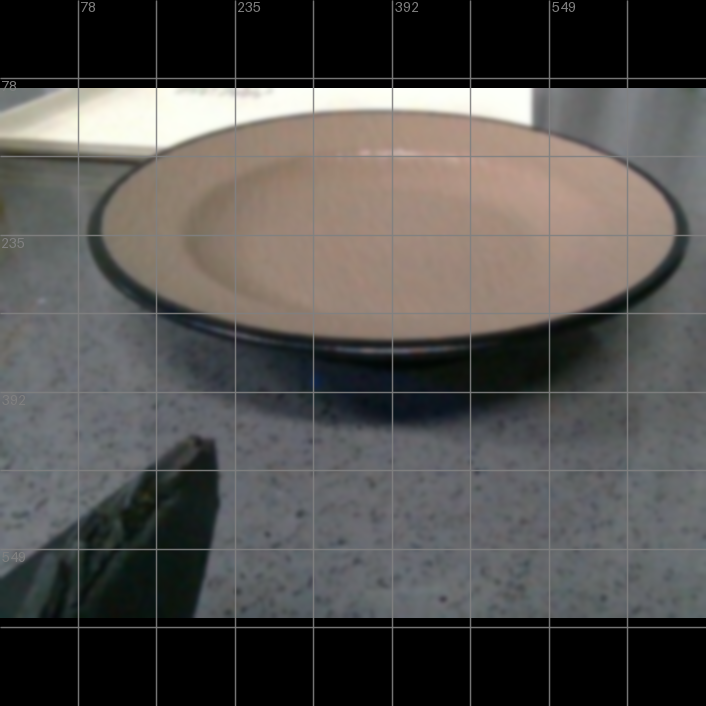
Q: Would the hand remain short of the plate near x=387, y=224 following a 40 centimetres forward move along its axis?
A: no
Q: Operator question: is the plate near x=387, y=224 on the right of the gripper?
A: no
